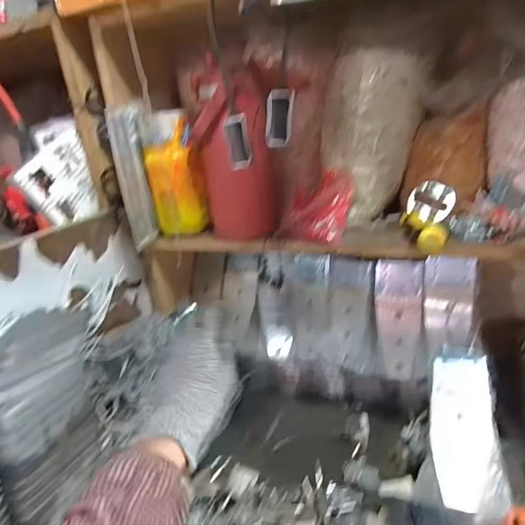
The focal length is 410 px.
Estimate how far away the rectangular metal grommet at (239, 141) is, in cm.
46.4
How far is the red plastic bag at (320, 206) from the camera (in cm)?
52.6
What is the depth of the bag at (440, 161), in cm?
51.2
